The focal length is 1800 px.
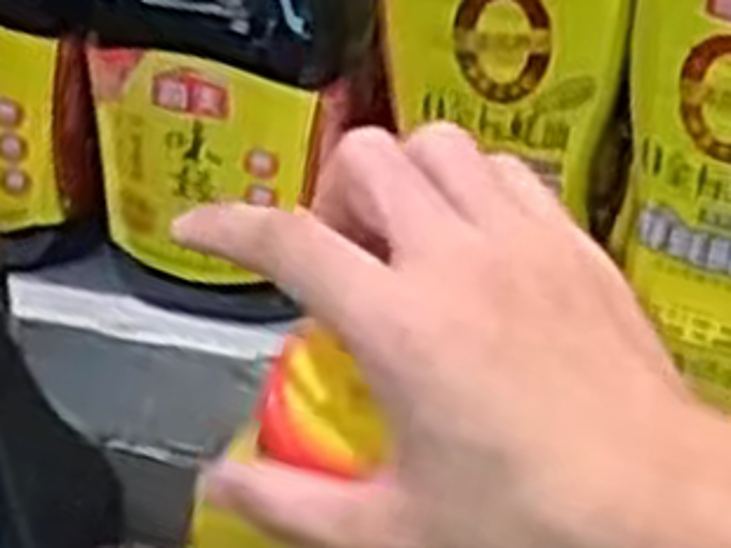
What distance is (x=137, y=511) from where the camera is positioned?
672 mm

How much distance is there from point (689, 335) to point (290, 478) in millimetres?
175

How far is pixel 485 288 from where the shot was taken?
1.415 ft

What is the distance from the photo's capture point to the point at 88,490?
1.965ft

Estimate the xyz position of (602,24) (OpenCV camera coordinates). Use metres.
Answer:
(0.073, -0.077, 0.552)

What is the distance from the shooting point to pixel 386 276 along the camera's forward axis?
17.15 inches

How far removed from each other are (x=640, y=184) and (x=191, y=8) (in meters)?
0.151

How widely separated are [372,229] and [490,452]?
7.3cm

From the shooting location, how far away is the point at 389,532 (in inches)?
16.74

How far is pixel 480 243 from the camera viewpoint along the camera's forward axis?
441 mm

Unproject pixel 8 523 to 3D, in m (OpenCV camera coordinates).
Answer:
(-0.109, 0.077, 0.573)

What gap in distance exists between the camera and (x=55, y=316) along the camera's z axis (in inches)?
24.95

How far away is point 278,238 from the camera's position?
0.452m

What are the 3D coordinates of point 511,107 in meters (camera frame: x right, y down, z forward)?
(0.046, -0.053, 0.566)

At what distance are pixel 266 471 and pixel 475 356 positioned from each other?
72 mm

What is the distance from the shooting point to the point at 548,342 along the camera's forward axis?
0.425 m

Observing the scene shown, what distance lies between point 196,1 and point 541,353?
206 mm

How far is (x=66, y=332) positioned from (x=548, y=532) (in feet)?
0.886
